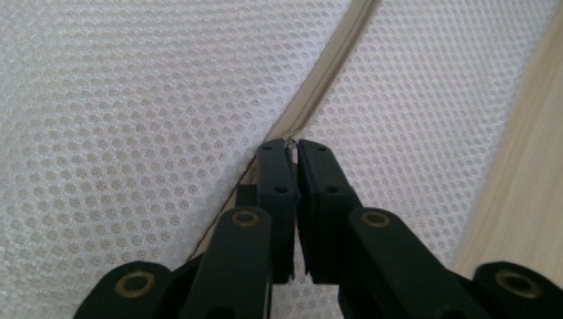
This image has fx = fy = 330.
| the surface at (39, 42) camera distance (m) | 0.115 |
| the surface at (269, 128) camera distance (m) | 0.123 |
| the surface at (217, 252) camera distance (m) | 0.062 |
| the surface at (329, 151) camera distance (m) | 0.098 |
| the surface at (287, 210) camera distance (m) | 0.080 |
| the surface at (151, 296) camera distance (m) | 0.055 |
